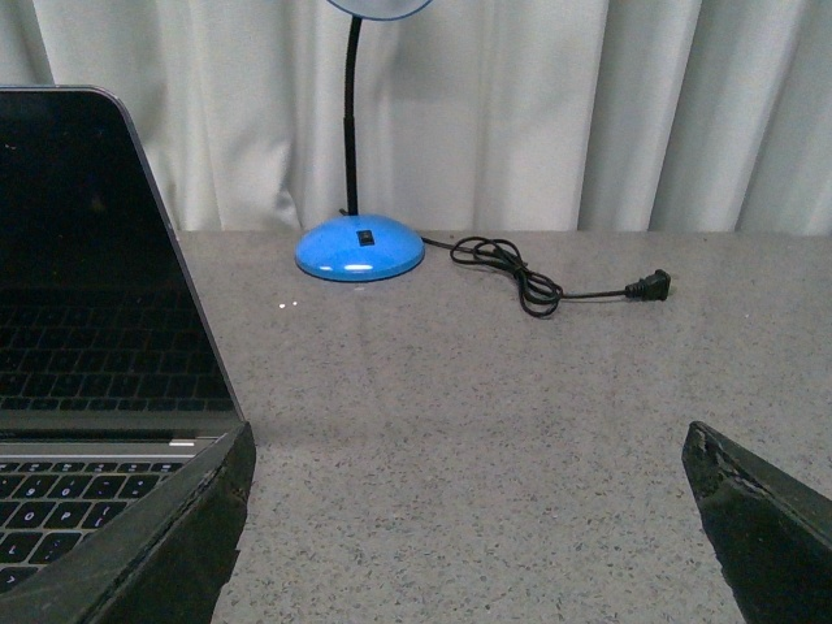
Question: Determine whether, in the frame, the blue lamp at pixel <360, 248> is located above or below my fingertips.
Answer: Above

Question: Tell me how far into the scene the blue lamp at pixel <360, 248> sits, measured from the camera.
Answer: 21.0in

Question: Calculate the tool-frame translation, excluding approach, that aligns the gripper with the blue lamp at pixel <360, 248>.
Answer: Left 2.6in, down 5.4in

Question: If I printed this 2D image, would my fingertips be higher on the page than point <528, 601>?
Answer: Yes

